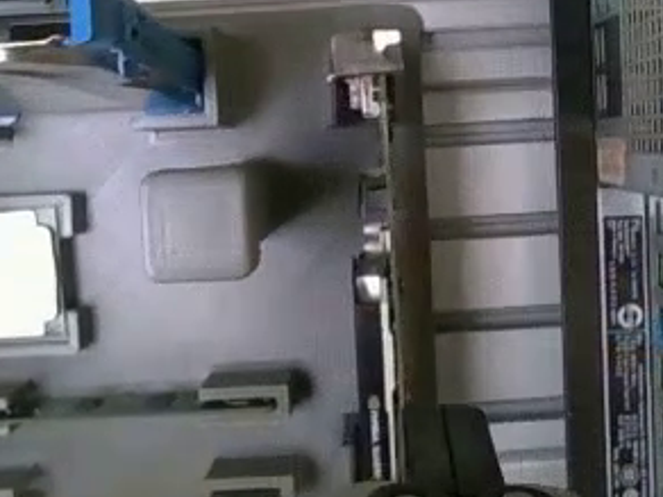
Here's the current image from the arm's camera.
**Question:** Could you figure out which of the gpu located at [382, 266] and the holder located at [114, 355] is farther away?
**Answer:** The holder

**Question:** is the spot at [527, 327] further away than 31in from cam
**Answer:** No

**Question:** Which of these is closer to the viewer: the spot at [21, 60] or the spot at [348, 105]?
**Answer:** The spot at [21, 60]

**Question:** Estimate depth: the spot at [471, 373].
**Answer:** 15.1in

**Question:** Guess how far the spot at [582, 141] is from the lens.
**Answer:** 13.9in

